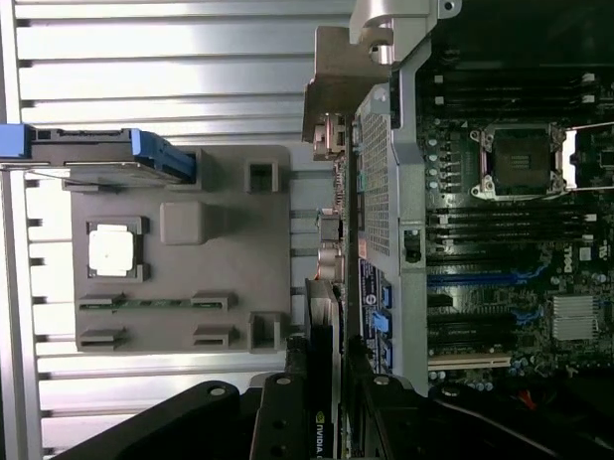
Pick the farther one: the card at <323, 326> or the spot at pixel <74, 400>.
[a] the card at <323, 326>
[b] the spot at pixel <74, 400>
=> [b] the spot at pixel <74, 400>
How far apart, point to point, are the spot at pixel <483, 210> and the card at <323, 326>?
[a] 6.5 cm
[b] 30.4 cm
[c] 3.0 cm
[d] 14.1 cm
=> [b] 30.4 cm
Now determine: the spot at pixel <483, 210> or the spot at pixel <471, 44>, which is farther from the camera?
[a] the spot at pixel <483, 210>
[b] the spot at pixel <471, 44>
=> [a] the spot at pixel <483, 210>
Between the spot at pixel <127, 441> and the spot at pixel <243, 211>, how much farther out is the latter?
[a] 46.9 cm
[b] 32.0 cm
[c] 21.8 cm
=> [b] 32.0 cm
